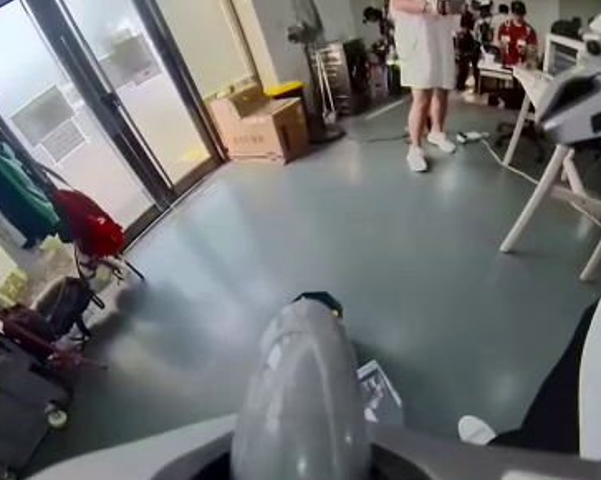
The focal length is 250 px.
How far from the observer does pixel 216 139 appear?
2493 mm

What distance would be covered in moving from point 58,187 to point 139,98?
102.1cm

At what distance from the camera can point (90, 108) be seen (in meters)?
1.488

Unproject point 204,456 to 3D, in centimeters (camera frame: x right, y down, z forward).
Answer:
(-2.8, 6.4, 5.4)

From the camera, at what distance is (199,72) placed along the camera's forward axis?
2.173 metres

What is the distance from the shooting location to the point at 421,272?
118.2cm

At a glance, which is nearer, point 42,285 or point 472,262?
point 472,262

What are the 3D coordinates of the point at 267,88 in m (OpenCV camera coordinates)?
(-0.343, -1.750, 2.731)

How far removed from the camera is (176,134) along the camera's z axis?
7.152 ft

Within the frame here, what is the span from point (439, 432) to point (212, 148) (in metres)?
2.847

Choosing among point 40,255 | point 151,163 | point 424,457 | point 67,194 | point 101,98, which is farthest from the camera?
point 151,163

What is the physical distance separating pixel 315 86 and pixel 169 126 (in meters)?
1.544

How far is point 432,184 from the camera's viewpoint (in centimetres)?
165.0

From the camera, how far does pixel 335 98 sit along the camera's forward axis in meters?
2.771

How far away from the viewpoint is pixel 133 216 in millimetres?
2003

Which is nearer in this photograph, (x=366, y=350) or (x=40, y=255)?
(x=366, y=350)

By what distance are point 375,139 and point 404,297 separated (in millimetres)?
1670

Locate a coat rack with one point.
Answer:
(24,201)
